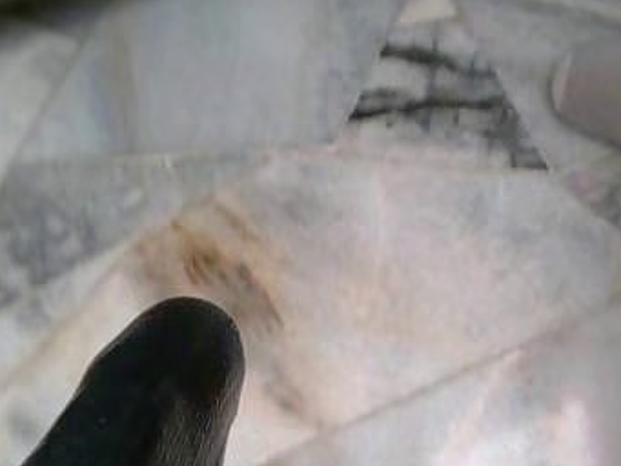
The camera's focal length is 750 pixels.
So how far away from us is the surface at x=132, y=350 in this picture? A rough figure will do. around 3 inches
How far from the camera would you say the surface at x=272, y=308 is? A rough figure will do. around 28 inches
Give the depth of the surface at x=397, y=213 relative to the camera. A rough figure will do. around 28 inches
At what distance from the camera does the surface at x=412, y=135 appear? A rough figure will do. around 29 inches
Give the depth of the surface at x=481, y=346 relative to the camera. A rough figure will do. around 26 inches
